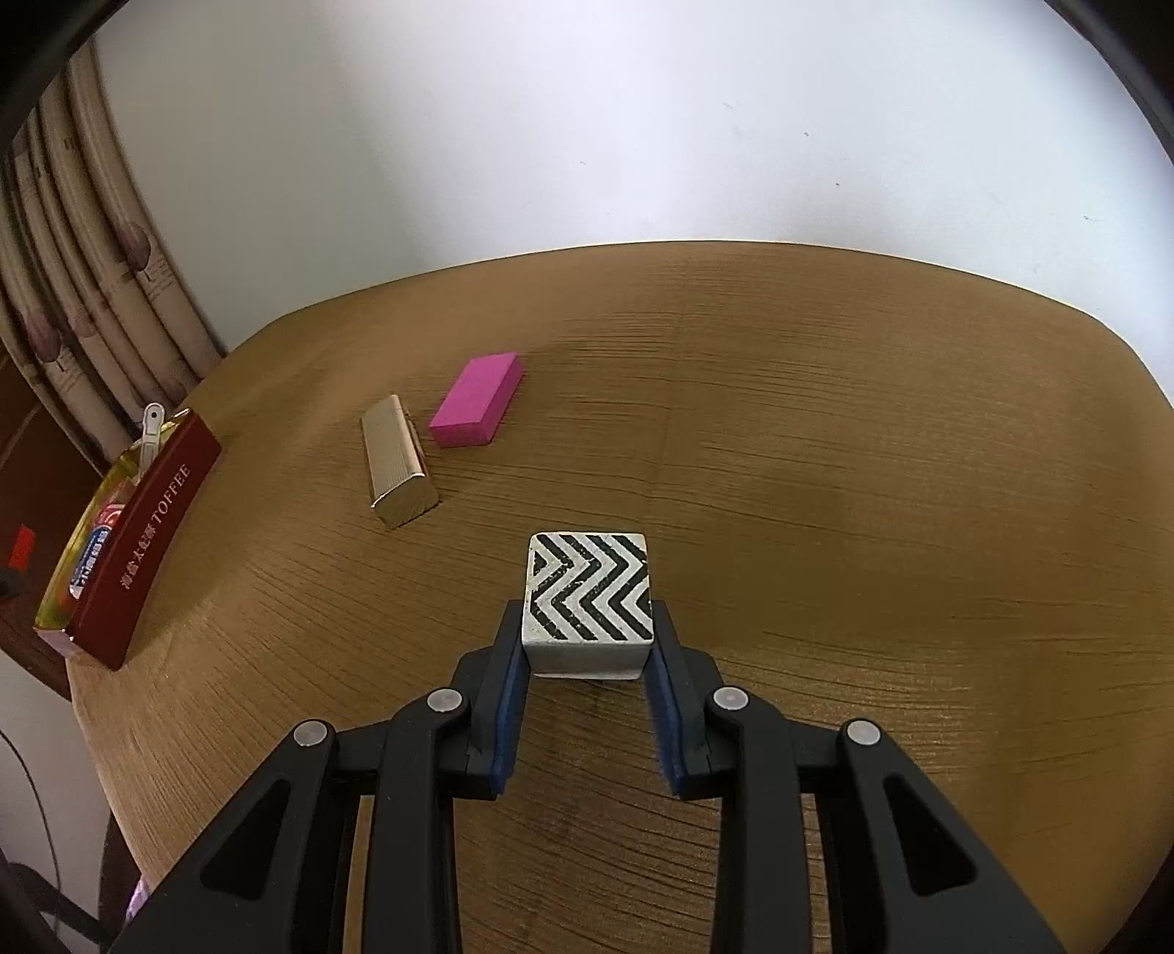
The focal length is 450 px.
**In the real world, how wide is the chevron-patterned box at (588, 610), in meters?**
approx. 0.03 m

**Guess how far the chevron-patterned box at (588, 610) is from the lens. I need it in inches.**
approx. 4 in

